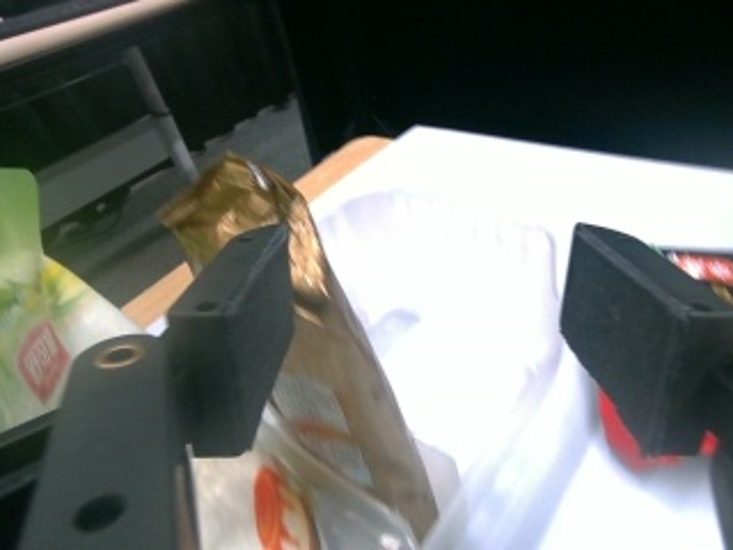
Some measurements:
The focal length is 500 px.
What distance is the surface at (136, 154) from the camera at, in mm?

roughly 1698 millimetres

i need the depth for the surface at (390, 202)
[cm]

roughly 30.0 centimetres

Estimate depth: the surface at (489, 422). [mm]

roughly 269 millimetres

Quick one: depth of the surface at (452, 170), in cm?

roughly 48.8 centimetres

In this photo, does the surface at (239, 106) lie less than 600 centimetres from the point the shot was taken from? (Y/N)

Y

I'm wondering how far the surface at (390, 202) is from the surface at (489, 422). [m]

roughly 0.139 metres

